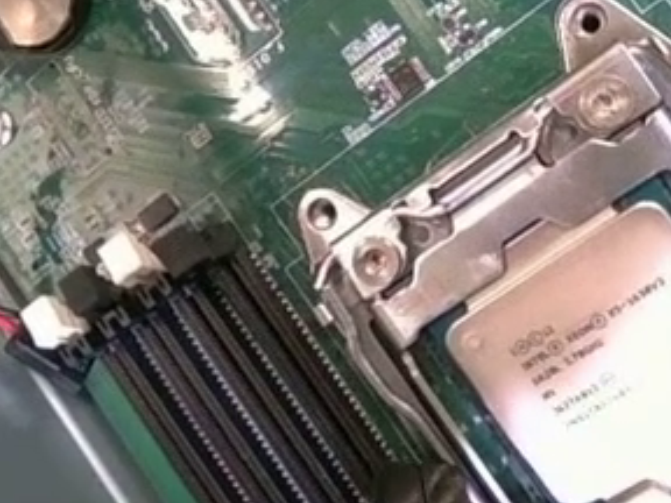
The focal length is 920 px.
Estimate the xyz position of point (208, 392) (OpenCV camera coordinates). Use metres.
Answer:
(-0.024, 0.027, 0.174)

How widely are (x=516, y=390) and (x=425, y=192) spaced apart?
3.7cm

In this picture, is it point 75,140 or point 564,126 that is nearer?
point 564,126

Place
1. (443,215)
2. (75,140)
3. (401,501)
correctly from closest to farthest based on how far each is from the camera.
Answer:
1. (401,501)
2. (443,215)
3. (75,140)

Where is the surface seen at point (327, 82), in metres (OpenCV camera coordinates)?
(-0.001, -0.030, 0.163)

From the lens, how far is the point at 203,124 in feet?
0.56

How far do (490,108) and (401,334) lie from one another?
41mm

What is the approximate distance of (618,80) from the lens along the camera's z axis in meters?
0.14

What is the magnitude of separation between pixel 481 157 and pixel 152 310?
6.6 centimetres

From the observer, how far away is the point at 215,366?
0.18m

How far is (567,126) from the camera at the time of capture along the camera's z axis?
5.88 inches

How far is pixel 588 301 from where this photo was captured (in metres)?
0.15

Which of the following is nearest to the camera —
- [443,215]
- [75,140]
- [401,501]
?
[401,501]

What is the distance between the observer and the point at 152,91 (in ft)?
0.57

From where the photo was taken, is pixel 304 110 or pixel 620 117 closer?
pixel 620 117

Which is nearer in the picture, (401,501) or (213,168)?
(401,501)

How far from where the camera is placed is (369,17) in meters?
0.16

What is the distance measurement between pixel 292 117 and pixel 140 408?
0.06m

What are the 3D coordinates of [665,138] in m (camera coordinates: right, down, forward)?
(0.051, -0.017, 0.140)

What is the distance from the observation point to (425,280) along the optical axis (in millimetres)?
156

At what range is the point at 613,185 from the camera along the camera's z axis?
14.4 cm

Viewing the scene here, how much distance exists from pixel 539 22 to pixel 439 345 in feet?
0.19

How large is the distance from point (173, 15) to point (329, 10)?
30 mm
